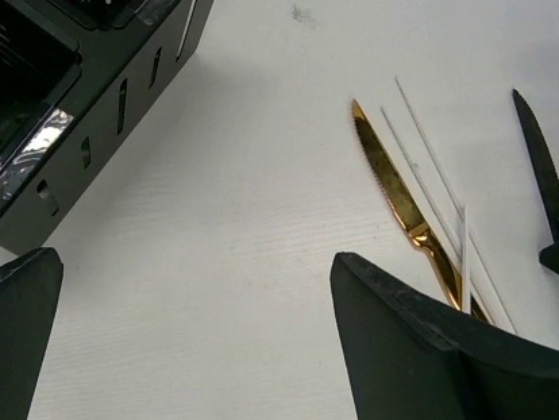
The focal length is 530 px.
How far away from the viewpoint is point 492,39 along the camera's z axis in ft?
1.50

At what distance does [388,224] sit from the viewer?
39.5 centimetres

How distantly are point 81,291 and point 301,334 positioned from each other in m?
0.15

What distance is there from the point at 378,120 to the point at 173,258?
0.613ft

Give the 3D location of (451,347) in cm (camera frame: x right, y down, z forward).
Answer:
(2.6, 2.1, 8.3)

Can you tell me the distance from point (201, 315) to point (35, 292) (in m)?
0.22

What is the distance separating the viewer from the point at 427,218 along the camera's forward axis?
405 mm

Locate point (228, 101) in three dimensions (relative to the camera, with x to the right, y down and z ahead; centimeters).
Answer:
(-3.7, -7.7, 37.5)

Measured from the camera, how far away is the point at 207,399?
332mm

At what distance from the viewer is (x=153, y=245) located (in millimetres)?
339

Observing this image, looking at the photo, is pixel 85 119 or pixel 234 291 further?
pixel 234 291

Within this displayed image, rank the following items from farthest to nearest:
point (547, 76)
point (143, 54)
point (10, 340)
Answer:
point (547, 76) > point (143, 54) > point (10, 340)

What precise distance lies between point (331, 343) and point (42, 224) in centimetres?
20.3

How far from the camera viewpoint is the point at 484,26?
45.8 centimetres

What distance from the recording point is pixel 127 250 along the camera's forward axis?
0.33m

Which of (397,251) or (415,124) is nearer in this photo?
(397,251)

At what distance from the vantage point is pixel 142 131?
1.153ft

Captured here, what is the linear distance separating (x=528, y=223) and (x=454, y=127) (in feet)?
0.31

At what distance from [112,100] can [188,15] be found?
0.07m

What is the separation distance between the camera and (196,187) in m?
0.36

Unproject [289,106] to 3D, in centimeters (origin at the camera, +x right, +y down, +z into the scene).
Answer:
(0.7, -7.6, 38.9)

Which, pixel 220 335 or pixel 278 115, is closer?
pixel 220 335

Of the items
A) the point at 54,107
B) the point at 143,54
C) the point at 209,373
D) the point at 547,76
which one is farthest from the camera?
the point at 547,76
